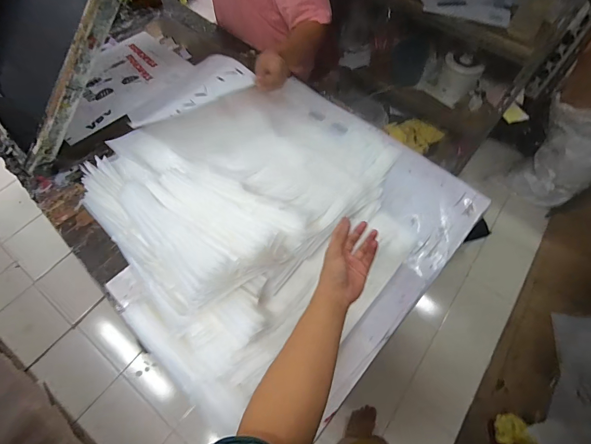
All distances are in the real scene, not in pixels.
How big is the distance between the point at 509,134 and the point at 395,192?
1.473 m

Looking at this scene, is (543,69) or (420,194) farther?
(543,69)

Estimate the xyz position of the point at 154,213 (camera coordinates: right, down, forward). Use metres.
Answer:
(-0.255, -0.016, 0.600)

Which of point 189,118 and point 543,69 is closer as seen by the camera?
point 189,118

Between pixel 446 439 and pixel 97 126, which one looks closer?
pixel 97 126

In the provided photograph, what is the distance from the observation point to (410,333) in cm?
134.8

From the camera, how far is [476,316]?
141.0 centimetres

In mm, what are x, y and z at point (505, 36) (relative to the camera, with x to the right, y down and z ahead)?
(693, -613, 1114)

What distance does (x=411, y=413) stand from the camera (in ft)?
3.997

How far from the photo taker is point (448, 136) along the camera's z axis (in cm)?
161.3

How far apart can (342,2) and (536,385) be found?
5.712ft

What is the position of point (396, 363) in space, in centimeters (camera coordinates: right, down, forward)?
(37.4, 52.3, 128.0)

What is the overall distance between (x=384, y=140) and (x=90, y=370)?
140.1 centimetres

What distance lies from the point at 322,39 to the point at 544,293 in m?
1.340

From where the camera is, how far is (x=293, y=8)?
33.86 inches

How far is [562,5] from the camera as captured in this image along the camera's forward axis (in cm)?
96.9

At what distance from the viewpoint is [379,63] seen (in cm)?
152.5

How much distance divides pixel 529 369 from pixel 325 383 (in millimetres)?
1218

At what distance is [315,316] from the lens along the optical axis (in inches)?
18.35

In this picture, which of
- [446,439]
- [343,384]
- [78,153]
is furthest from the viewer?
[446,439]

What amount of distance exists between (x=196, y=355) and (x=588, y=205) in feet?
5.666

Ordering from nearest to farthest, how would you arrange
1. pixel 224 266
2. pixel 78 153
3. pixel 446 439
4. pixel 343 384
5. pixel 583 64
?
pixel 224 266
pixel 343 384
pixel 78 153
pixel 446 439
pixel 583 64

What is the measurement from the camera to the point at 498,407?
123.4 cm
